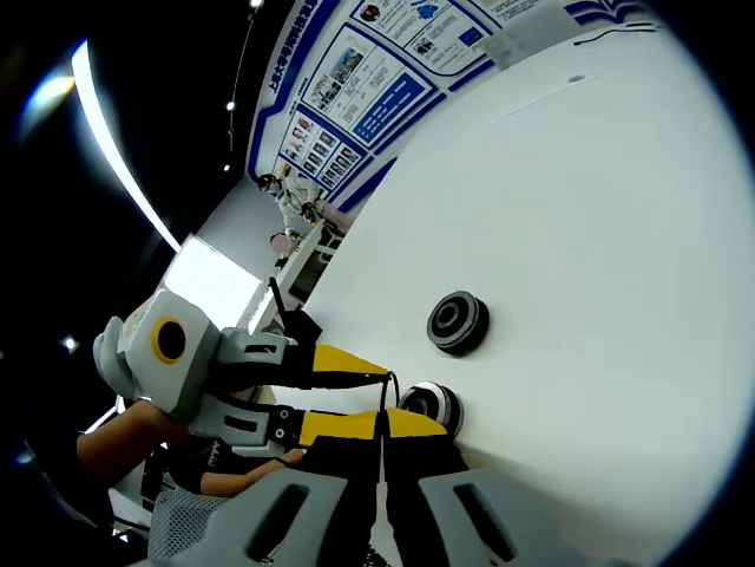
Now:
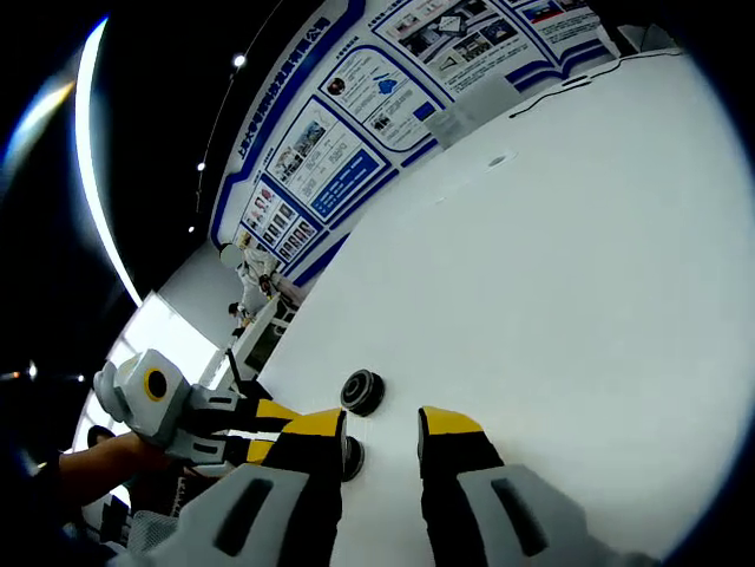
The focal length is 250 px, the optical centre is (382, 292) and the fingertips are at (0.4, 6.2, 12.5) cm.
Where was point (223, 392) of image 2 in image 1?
[264, 338]
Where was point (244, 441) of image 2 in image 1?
[296, 413]
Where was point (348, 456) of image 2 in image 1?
[448, 412]
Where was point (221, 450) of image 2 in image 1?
[262, 427]
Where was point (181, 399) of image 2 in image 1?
[206, 356]
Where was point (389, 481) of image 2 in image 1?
[501, 440]
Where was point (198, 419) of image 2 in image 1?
[233, 374]
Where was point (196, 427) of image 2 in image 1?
[230, 384]
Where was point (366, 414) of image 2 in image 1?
[466, 353]
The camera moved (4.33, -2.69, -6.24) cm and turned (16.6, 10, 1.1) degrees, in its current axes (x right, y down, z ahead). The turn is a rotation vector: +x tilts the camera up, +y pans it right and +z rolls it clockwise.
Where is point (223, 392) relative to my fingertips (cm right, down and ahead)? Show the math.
In image 1: (264, 338)
Lens distortion: too large to triangulate
Depth by eye ≈ 18.6 cm
Right of the camera ≈ -14.9 cm
Down from the camera ≈ 9.4 cm
From the fingertips = (right, down, depth) - fingertips = (-14.9, 9.4, 18.6) - (0.4, 6.2, 12.5) = (-15.3, 3.2, 6.1) cm
Would closing now pinch that exact spot? no
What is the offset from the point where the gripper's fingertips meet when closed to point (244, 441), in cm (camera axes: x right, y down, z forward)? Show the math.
In image 1: (296, 413)
Lens distortion: too large to triangulate
Depth by eye ≈ 14.6 cm
Right of the camera ≈ -10.6 cm
Down from the camera ≈ 11.5 cm
From the fingertips = (right, down, depth) - fingertips = (-10.6, 11.5, 14.6) - (0.4, 6.2, 12.5) = (-11.0, 5.3, 2.1) cm
Would closing now pinch that exact spot? no
